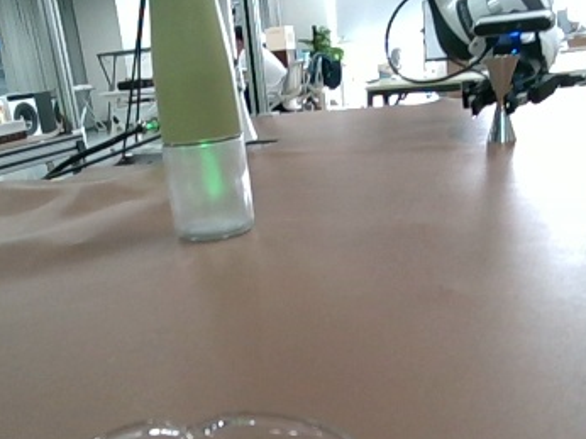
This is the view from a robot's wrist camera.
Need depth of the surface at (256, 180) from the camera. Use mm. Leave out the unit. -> 816
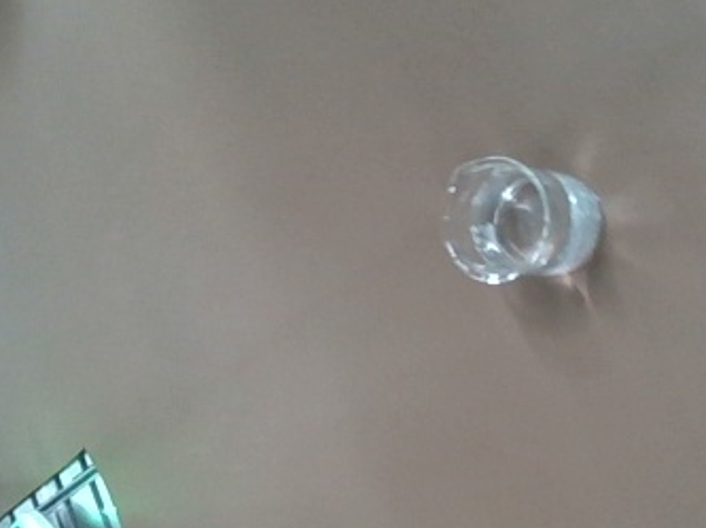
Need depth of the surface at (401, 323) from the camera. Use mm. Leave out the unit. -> 419
